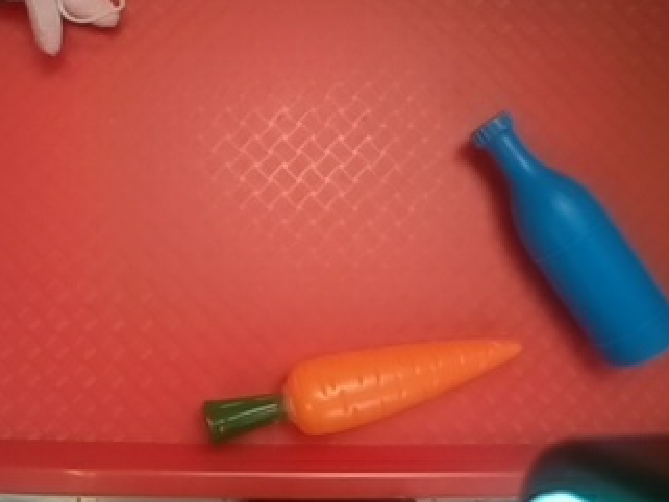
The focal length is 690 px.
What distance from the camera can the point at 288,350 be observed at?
27.1 cm

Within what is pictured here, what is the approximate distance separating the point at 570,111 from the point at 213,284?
164 mm

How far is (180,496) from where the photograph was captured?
0.251 meters

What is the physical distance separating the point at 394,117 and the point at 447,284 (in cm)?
7.1

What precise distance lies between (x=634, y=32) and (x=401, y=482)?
213 millimetres

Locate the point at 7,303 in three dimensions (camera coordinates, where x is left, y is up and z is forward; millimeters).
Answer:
(130, -21, 262)

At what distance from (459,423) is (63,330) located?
0.529 ft

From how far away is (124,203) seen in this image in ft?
0.891

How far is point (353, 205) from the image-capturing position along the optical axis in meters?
0.281

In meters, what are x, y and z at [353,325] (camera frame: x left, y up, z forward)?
(-0.008, -0.030, 0.275)

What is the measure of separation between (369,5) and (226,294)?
13.5 centimetres

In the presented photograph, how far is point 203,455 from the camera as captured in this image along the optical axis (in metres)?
0.259

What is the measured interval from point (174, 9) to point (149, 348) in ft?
0.463

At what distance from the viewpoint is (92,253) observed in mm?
268

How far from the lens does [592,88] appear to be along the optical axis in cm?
29.8

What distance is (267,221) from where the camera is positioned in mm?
277

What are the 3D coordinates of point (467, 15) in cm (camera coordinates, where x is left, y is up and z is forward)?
(-5.6, 9.9, 29.6)

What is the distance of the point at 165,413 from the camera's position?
0.263m
